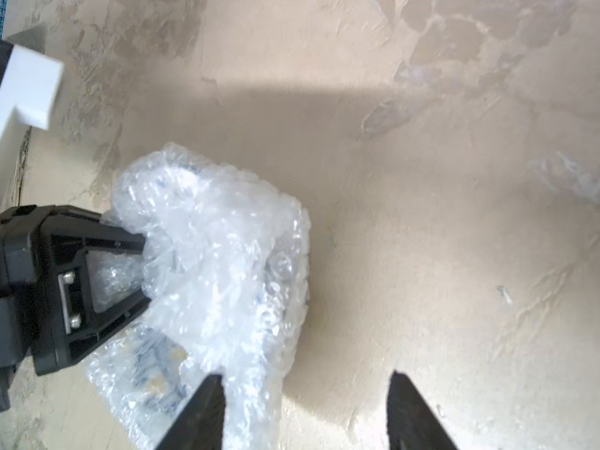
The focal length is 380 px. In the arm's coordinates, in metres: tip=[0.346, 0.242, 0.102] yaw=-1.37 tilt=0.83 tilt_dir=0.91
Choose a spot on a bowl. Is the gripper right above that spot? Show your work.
Bowl: pixel (155, 378)
Going straight down, the gripper lands at: (425, 334)
Gap right in the image ≈ -0.113 m
Gap up in the image ≈ -0.025 m
Image right, in the arm's axes = (cos(yaw), sin(yaw)) = (cos(-1.37), sin(-1.37)) = (0.199, -0.980)
Image up, in the arm's axes = (-sin(yaw), cos(yaw)) = (0.980, 0.199)
Move = gap right * image right + gap up * image up = -0.113 * (0.199, -0.980) + (-0.025) * (0.980, 0.199) = (-0.047, 0.106) m
New position = tip + move = (0.346, 0.242) + (-0.047, 0.106) = (0.299, 0.348) m
Length of the move = sqrt((-0.047)^2 + 0.106^2) = 0.116 m
Lined up (within 0.02 m)? 0.116 >= 0.02, so no
